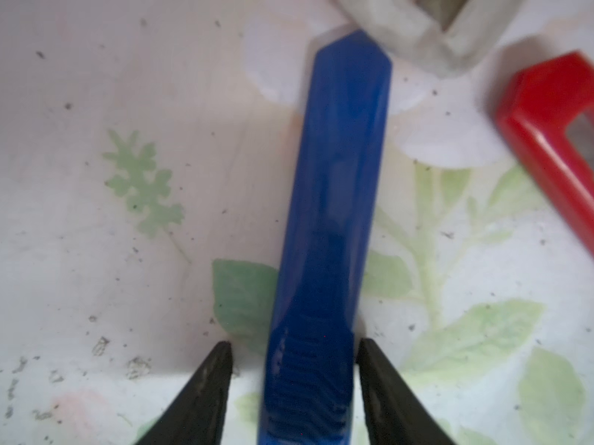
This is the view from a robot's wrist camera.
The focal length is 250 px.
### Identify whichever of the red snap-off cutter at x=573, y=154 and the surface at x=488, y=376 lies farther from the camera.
surface at x=488, y=376

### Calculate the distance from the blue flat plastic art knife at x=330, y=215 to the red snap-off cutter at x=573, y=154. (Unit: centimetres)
6.9

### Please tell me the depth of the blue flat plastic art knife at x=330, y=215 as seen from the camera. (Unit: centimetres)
7.7

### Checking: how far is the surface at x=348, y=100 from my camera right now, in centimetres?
7.2

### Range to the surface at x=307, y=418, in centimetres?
8.8

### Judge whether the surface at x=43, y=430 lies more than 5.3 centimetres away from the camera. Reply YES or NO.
YES.

